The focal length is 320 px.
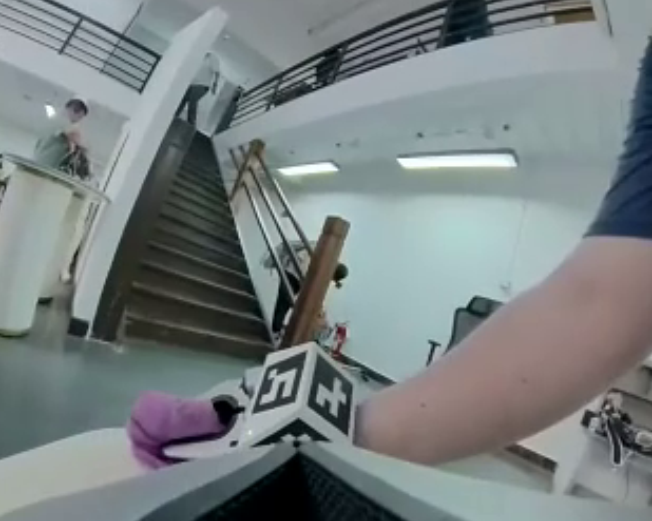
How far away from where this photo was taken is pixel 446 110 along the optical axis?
249.0cm

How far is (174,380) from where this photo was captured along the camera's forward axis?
4.569 feet

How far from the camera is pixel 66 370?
1.011 meters

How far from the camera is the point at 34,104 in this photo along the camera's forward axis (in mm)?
4089

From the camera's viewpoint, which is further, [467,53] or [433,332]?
[433,332]

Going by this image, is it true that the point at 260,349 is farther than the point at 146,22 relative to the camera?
No

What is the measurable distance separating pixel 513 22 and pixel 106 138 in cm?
578.0

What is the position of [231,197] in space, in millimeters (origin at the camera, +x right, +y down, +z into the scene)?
(-1235, -844, 4051)

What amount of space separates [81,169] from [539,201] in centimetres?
415.7

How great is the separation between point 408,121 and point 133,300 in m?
2.777

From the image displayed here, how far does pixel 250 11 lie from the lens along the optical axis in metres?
5.068

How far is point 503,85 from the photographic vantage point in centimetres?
188.8

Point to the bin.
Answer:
(24, 486)

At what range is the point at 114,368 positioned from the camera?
1235 mm

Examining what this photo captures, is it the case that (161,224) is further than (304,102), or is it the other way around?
(304,102)

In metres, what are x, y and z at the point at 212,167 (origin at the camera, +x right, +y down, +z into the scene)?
(-1.671, -1.401, 4.500)

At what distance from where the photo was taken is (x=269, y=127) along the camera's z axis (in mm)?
3989

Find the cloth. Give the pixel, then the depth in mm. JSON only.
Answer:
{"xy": [178, 425], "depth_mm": 259}

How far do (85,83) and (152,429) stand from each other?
591.8 cm
